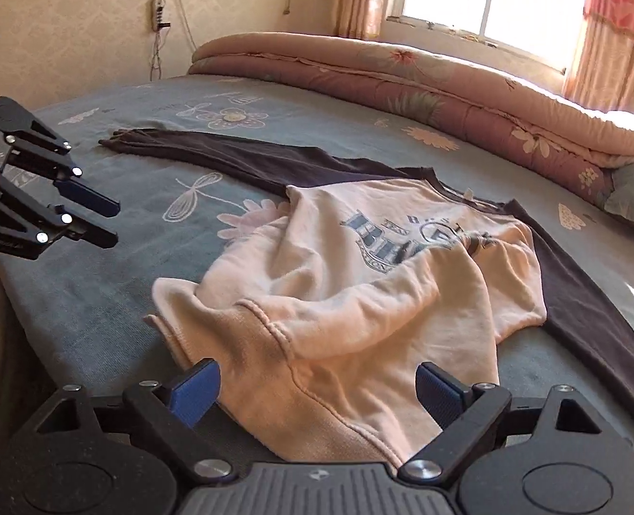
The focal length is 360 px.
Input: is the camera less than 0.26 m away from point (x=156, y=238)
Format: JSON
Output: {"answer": false}
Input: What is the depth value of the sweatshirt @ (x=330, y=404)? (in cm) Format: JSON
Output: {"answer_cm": 21.7}
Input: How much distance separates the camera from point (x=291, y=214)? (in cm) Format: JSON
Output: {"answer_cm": 41.3}
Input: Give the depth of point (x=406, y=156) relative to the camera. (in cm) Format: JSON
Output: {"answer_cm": 67.4}
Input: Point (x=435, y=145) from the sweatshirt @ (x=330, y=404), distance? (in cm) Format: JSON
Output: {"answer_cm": 72.0}
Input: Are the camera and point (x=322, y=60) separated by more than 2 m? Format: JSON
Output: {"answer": false}
